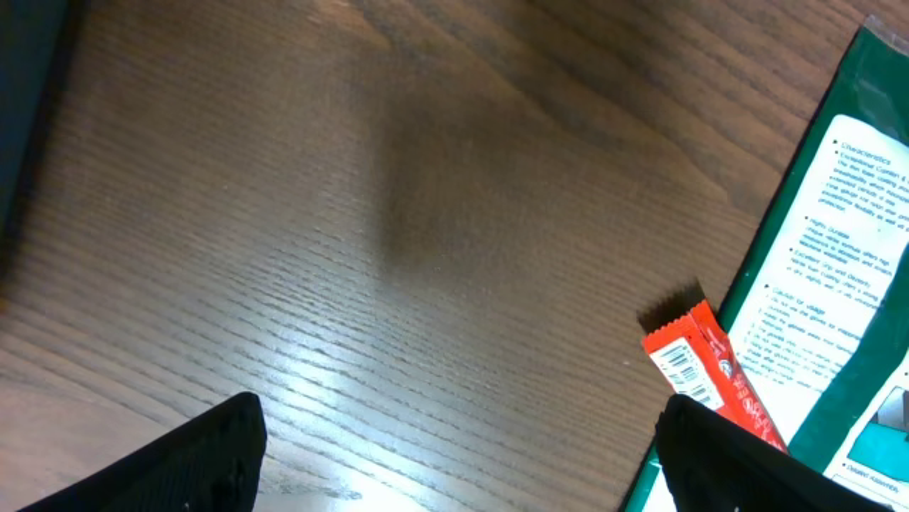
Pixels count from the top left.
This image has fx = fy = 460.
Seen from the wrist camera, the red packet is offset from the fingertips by 0.10 m right.
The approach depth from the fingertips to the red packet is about 0.08 m.
